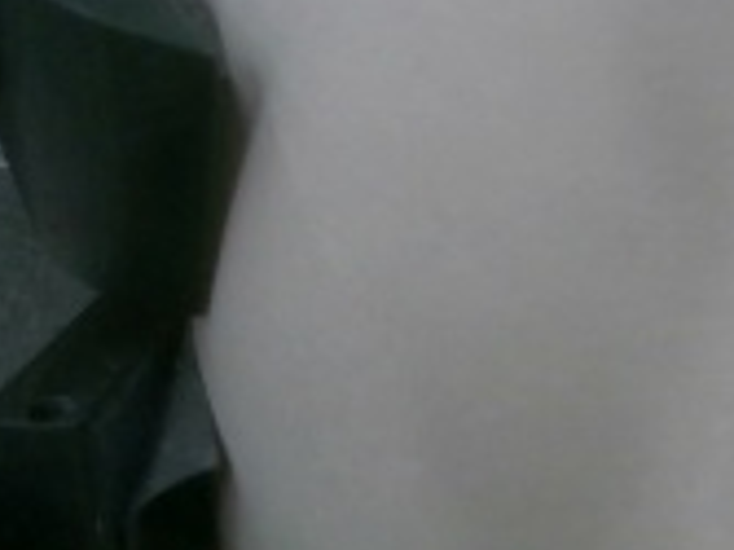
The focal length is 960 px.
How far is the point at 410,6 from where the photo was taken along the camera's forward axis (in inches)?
2.05

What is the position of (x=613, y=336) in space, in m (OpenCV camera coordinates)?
(0.014, 0.004, 0.054)

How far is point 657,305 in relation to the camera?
5.3 cm

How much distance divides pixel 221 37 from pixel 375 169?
0.57 inches

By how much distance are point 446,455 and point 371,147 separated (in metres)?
0.020

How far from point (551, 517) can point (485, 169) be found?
0.023 m

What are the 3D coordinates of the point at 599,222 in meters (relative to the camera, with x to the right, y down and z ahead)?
(0.013, -0.003, 0.052)

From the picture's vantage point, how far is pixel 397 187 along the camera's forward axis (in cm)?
5.6

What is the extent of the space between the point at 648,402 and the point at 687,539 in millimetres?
10

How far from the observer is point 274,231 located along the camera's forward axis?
6.3cm

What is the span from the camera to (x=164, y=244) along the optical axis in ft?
0.223

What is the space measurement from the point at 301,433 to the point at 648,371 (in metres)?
0.024

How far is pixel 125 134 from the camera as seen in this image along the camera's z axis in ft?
0.208

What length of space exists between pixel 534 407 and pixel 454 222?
12 mm

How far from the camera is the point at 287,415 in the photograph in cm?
6.7

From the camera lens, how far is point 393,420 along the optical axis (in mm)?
61

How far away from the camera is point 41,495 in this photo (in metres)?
0.068

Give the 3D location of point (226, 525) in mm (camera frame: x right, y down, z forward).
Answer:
(-11, 19, 78)
